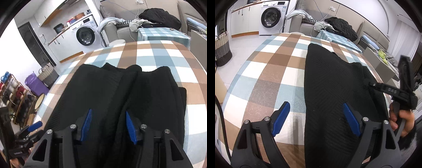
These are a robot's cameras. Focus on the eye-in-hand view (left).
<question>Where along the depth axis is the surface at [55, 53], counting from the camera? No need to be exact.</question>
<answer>260 cm</answer>
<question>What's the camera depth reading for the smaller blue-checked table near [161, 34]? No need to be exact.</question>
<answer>64 cm</answer>
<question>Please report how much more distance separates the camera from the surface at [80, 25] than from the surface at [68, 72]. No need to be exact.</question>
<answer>115 cm</answer>
